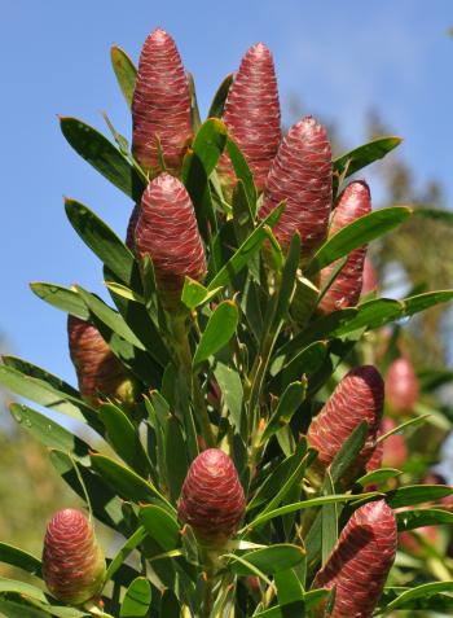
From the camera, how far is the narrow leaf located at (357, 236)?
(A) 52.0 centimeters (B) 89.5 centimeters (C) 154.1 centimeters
A
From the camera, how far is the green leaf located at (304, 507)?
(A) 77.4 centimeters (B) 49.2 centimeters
B
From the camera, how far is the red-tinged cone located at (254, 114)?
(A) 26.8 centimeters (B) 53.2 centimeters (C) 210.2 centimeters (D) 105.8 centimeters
B
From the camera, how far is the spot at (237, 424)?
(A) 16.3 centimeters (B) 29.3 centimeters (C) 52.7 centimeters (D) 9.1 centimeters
C
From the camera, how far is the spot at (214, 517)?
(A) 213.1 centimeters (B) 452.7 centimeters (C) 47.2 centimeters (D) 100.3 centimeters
C
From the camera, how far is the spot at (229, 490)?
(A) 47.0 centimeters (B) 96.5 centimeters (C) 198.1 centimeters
A
